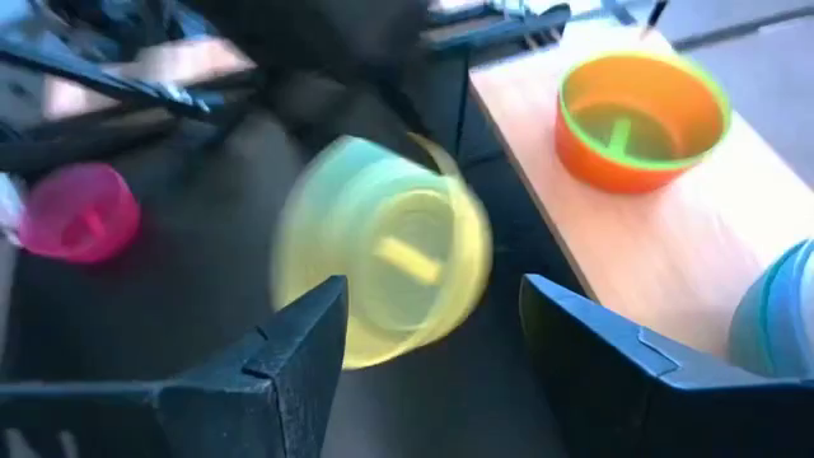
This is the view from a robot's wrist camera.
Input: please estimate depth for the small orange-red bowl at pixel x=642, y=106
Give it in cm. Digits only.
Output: 34.3
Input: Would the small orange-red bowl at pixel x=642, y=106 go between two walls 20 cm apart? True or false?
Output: True
